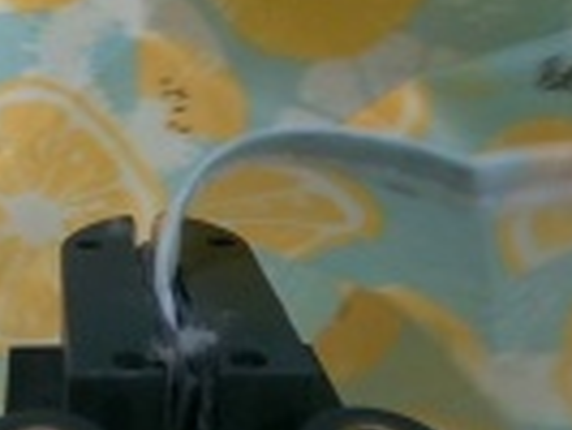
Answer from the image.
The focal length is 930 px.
The z-distance from the camera to the spot at pixel (x=165, y=105) is 22.9 cm.
The straight-line distance between the spot at pixel (x=131, y=414) and the spot at pixel (x=32, y=6) is 17.0 cm.
Looking at the spot at pixel (x=15, y=75) and the spot at pixel (x=187, y=414), what sits nearer the lens is the spot at pixel (x=187, y=414).
Between the spot at pixel (x=131, y=414) and the spot at pixel (x=6, y=2), the one lying at greater depth is the spot at pixel (x=6, y=2).
The picture puts the spot at pixel (x=32, y=6) at a depth of 22.8 cm.
From the lens, the spot at pixel (x=45, y=212) is about 20.8 cm away.
